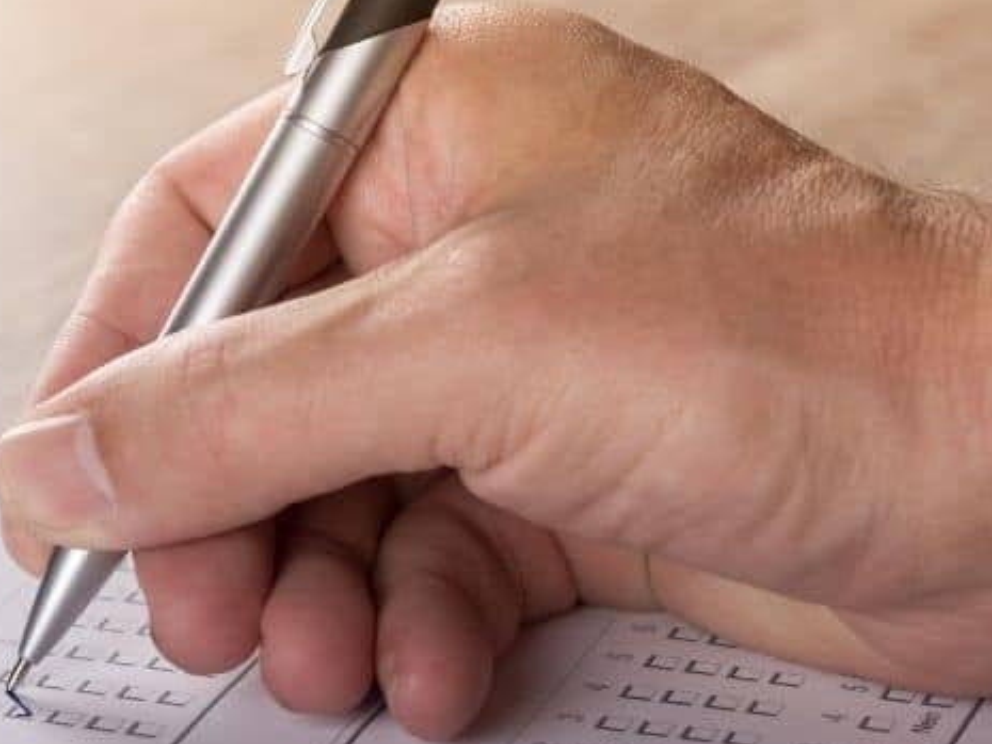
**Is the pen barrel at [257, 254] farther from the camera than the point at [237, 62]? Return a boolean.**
False

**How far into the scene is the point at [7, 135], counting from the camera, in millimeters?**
681 millimeters, roughly.

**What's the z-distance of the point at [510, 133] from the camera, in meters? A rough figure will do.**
Maybe 0.47 meters.

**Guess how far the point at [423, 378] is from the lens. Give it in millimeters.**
The camera is 438 millimeters from the point at [423, 378].

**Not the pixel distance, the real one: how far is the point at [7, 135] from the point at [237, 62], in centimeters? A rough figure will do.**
Just about 5 centimeters.

